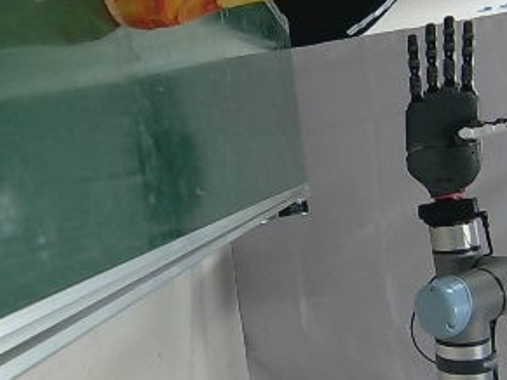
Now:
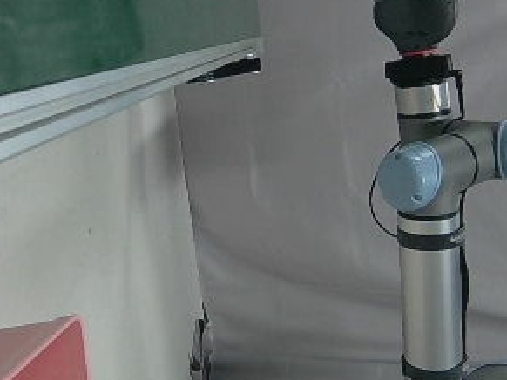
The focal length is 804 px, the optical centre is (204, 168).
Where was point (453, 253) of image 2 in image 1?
[488, 377]
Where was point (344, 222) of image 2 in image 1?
[389, 351]
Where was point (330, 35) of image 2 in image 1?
[369, 179]
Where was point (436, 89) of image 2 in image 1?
[465, 228]
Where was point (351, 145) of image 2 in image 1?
[392, 279]
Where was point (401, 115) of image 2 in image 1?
[436, 252]
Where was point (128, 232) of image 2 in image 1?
[191, 358]
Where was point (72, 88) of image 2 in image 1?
[184, 242]
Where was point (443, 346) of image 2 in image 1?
out of view
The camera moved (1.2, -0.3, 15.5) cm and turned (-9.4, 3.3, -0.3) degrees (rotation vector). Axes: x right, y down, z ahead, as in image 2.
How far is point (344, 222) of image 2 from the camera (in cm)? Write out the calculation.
Match in image 1: (389, 351)
Lens distortion: small
With the camera's turn undone = (389, 351) rotated by (9.4, -3.3, 0.3) degrees = (336, 216)
Shift in x = 336 − 344 = -8 px, too small to triangulate
Depth by eye ≈ 149.7 cm
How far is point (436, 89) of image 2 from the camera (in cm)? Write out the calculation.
Match in image 1: (465, 228)
Lens distortion: small
With the camera's turn undone = (465, 228) rotated by (9.4, -3.3, 0.3) degrees = (415, 97)
Shift in x = 415 − 436 = -21 px
Pixels from centre = 415 − 204 = 211 px
Depth = (focal length × move right − pixels from centre × move ahead) ÷ shift = (804 × 1.2 − 211 × 15.5) ÷ (-21) = (964.8 − 3270.5) ÷ (-21) = -2305.7 ÷ (-21) = 109.8 cm
